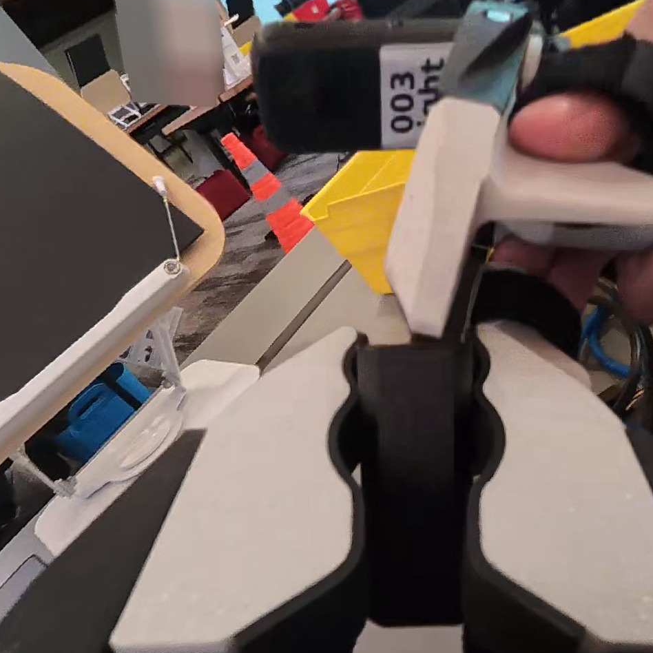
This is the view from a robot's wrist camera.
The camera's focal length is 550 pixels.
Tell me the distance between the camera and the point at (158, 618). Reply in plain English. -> Approximately 66 mm.
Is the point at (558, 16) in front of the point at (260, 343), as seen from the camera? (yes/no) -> no
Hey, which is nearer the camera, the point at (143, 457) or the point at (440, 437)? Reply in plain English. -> The point at (440, 437), it seems.
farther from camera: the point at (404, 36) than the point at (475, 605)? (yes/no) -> yes
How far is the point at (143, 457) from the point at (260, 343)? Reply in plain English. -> The distance is about 159 mm.
